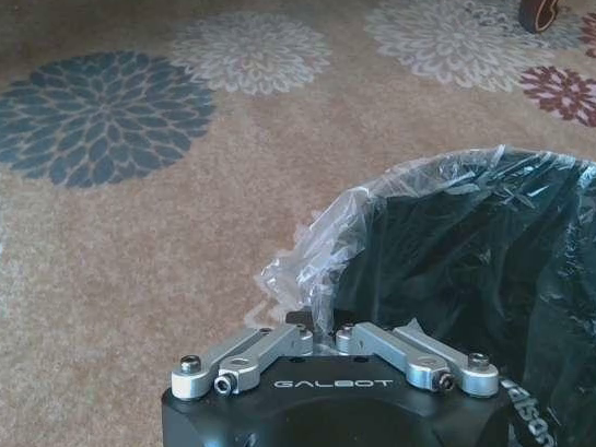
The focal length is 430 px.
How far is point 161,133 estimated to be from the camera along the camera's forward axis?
719mm

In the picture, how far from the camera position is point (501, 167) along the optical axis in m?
0.228

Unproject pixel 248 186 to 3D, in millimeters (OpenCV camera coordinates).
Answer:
(-75, -57, 661)

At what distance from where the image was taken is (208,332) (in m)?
0.510

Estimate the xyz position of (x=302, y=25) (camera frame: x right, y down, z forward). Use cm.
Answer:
(1.0, -45.7, 98.9)

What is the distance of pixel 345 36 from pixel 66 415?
35.00 inches

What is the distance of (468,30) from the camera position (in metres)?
1.049

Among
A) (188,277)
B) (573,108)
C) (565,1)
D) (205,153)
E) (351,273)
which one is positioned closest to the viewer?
(351,273)

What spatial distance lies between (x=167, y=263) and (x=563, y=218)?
1.508 feet

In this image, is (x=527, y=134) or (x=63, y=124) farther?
(x=527, y=134)

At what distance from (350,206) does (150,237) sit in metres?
0.450

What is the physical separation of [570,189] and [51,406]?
1.642ft

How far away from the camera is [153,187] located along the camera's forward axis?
644 mm

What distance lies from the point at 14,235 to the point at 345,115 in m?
0.558

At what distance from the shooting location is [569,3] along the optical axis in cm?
120.2

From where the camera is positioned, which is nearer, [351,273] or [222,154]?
[351,273]

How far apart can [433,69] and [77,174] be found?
727 mm

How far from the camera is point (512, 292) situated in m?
0.241

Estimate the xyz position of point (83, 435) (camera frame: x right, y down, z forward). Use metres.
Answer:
(-0.215, 0.213, 0.431)

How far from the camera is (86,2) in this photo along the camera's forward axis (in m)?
0.973

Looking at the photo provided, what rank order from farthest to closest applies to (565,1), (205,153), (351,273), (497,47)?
(565,1)
(497,47)
(205,153)
(351,273)

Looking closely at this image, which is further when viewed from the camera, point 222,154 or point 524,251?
point 222,154

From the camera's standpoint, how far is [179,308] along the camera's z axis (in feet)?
1.727
